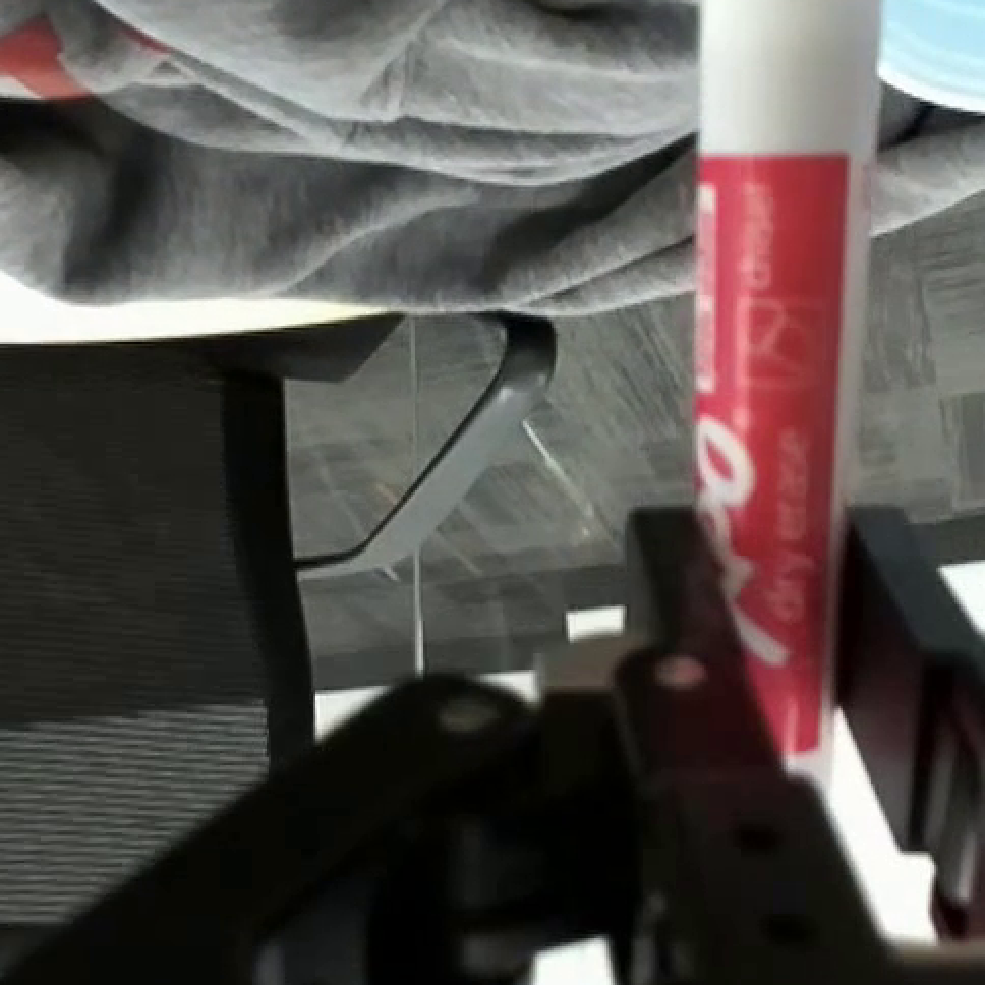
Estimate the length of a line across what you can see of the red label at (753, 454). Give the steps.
Physical size ≈ 1.4 cm
Opposite edges: (697, 454), (837, 454)
Apparent size = 837 - 697 = 140 px
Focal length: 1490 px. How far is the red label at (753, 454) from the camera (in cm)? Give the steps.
Depth = focal length · physical size / apparent size = 1490 · 1.4 / 140 = 14.9 cm
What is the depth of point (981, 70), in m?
0.28
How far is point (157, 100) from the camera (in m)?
0.35
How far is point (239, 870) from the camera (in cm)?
10.1
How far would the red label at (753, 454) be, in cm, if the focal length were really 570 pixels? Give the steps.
Depth = focal length · physical size / apparent size = 570 · 1.4 / 140 = 5.7 cm
